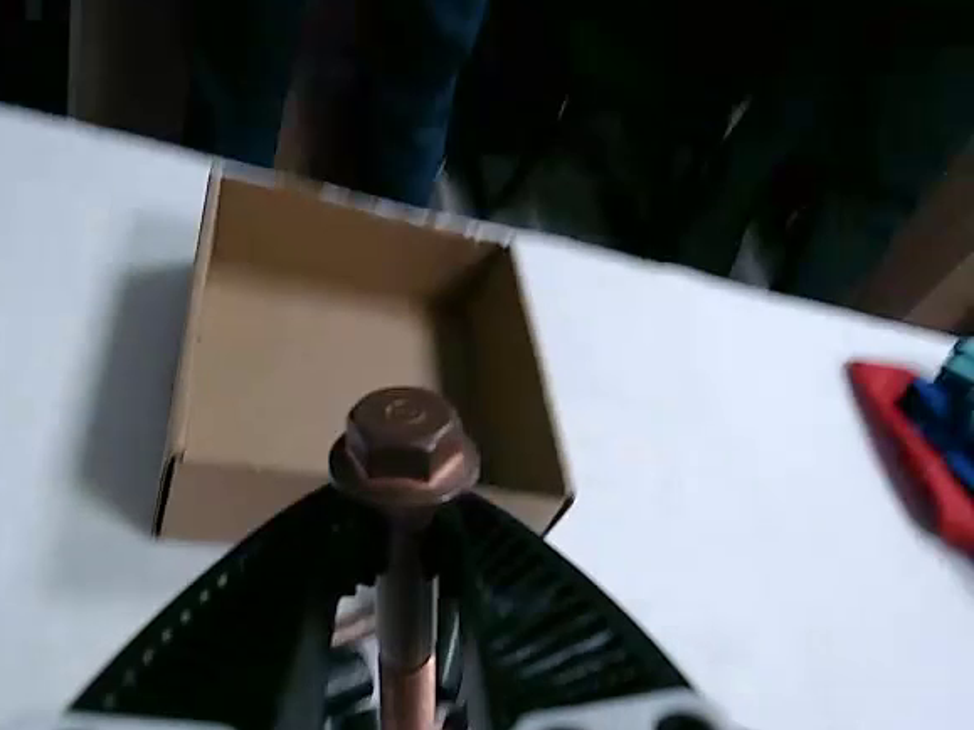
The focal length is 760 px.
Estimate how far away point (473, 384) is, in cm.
41.2
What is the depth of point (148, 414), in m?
0.338
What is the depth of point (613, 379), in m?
0.461
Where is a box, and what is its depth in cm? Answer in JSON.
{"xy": [325, 301], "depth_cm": 41.8}
